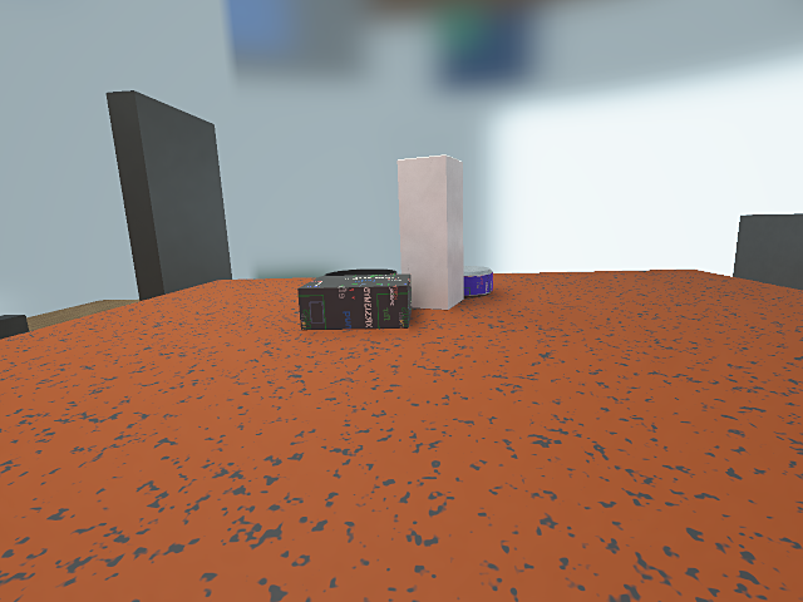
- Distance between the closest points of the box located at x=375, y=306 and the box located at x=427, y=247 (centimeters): 0.7
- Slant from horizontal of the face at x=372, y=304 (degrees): 90
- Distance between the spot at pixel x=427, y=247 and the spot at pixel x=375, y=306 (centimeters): 11.3
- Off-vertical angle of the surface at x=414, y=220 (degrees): 0
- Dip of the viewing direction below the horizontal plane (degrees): 11
